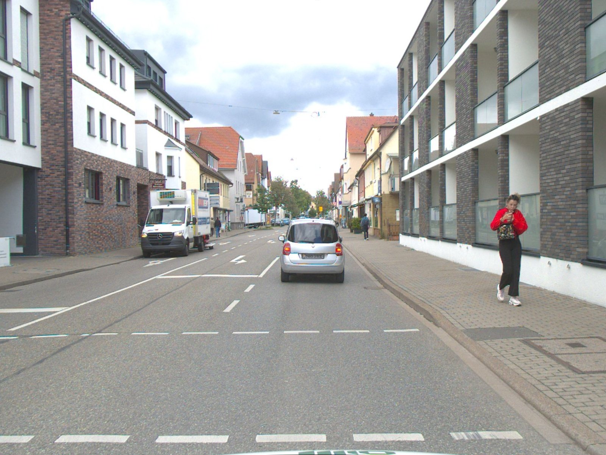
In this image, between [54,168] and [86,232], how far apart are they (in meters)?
2.99

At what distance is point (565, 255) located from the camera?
1116cm

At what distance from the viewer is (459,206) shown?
64.2 feet

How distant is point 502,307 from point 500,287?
1.08 m

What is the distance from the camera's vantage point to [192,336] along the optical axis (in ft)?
26.8

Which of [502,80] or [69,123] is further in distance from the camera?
[69,123]

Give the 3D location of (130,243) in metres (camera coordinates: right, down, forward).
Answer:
(-9.40, 0.83, 33.55)

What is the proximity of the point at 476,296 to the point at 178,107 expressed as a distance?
37601mm

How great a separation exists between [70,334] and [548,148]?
9.13 metres

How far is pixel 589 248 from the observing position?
405 inches

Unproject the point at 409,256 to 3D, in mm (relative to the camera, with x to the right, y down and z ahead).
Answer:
(4113, 1054, 23546)

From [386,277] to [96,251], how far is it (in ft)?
55.1

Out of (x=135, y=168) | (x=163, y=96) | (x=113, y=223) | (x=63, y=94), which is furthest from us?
(x=163, y=96)

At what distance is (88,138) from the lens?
27.6 metres

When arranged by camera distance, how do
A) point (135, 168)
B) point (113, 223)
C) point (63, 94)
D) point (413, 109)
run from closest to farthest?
point (63, 94) < point (413, 109) < point (113, 223) < point (135, 168)

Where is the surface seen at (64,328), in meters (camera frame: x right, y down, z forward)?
(-3.59, 1.44, 9.30)

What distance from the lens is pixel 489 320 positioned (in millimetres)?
8610

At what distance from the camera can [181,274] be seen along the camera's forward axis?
58.6 feet

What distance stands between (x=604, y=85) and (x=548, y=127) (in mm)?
2324

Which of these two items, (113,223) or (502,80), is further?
(113,223)

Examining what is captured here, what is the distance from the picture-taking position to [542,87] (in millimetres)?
12123

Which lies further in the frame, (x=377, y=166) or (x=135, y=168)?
(x=377, y=166)

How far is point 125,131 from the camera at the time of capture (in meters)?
33.3
